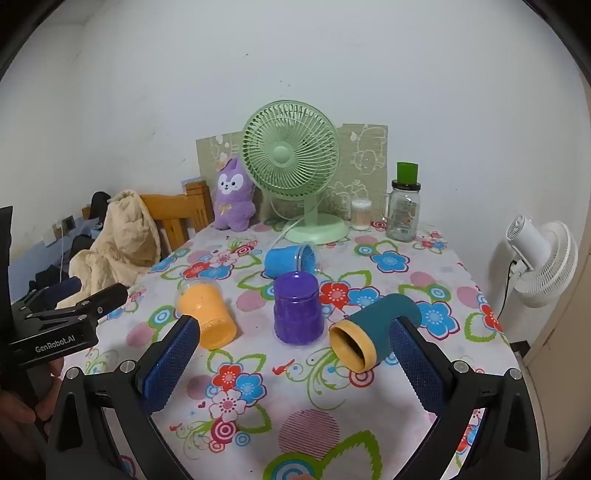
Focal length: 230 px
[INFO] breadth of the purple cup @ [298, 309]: 2 inches
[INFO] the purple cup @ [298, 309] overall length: 4 inches
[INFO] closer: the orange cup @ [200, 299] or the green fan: the orange cup
